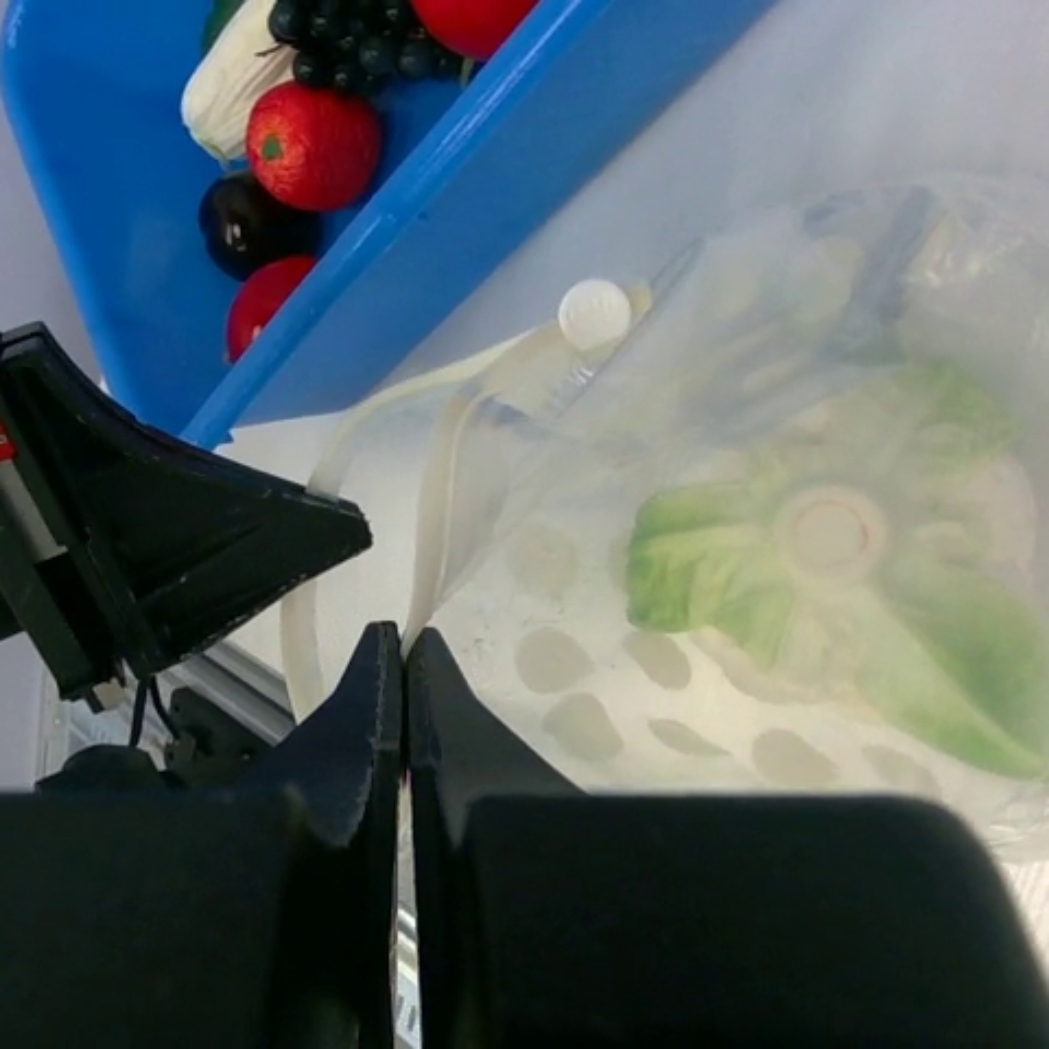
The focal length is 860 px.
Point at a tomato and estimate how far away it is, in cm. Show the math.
Position in the image: (313, 143)
Edge pixels: (247, 133), (376, 165)
Size in pixels = √((376 − 247)² + (165 − 133)²) = 133 px
True size ≈ 6.8 cm
Depth = focal length × true size / size in pixels = 860 × 6.8 / 133 = 44.0 cm
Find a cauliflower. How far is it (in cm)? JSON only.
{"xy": [757, 573], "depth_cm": 32.9}
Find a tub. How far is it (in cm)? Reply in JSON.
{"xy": [623, 88], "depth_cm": 31.6}
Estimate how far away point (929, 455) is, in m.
0.303
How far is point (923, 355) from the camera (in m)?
0.303
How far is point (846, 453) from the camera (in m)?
0.316
